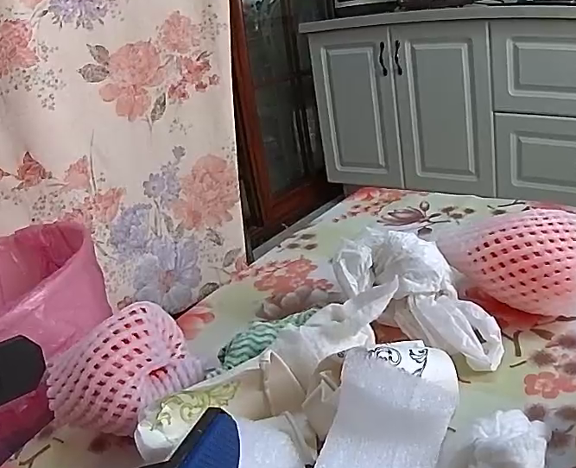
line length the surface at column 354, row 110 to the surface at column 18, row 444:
1.89 metres
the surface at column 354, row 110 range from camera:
2.07 metres
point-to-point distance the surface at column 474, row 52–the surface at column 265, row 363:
1.66 metres
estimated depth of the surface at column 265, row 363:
0.28 metres
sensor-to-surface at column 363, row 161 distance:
2.15 metres
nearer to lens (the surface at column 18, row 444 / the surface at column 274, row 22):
the surface at column 18, row 444
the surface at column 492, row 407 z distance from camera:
0.28 metres
